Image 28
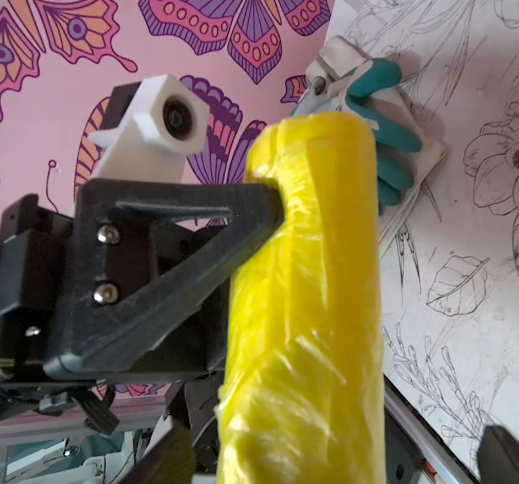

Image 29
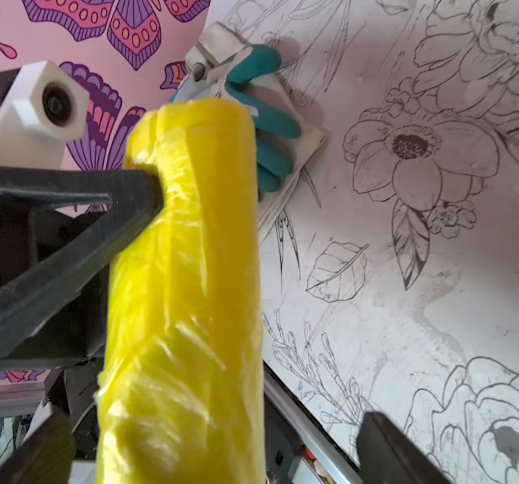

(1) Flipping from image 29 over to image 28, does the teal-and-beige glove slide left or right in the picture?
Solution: right
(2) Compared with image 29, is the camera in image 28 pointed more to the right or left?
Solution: left
